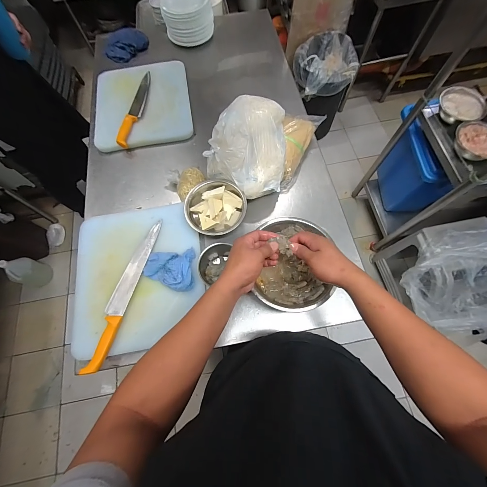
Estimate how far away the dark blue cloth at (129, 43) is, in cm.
103.4
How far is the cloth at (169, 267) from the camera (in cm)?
66.2
